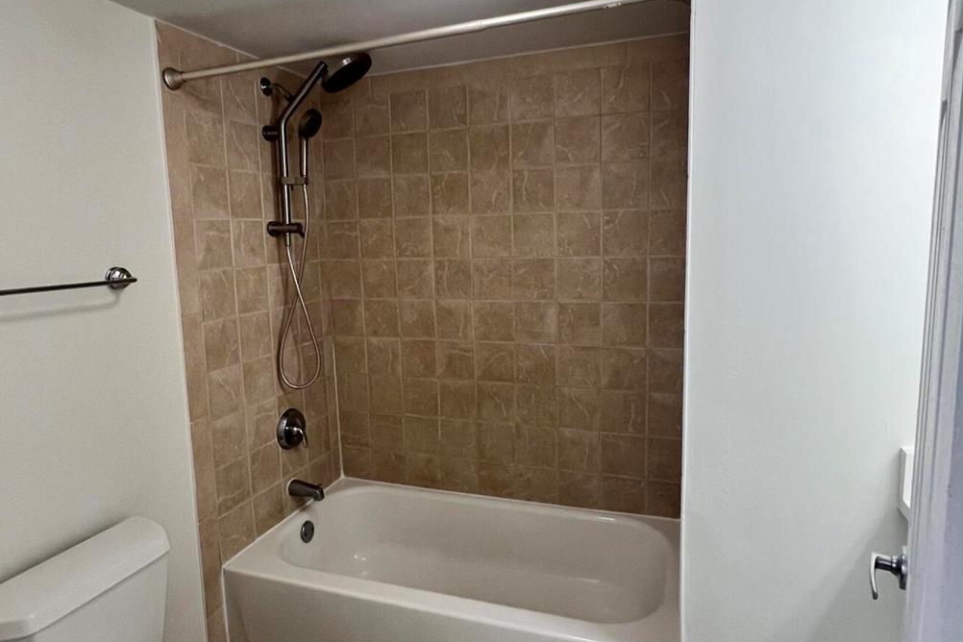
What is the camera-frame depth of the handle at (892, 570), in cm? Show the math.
Edge pixels: (875, 553), (875, 601)
Physical size across the line of sight ≈ 7.0 cm
Size in pixels = 601 − 553 = 48 px
Focal length ≈ 550 px
Distance from the camera = focal length × physical size ÷ size in pixels = 550 × 7.0 ÷ 48 = 80.2 cm
